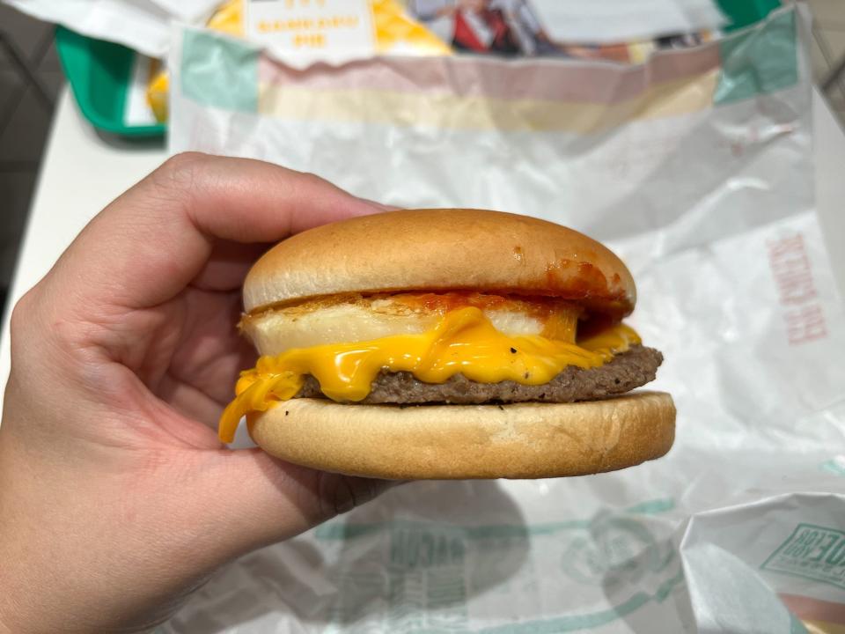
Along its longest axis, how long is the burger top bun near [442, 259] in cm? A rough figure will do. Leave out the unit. 8
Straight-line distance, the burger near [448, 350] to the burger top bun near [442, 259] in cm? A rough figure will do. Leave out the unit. 2
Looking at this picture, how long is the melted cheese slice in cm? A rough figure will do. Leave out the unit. 9
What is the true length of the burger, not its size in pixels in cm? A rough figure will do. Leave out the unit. 10
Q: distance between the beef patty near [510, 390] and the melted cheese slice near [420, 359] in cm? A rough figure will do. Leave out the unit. 2
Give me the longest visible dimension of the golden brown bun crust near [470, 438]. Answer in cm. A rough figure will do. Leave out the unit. 9
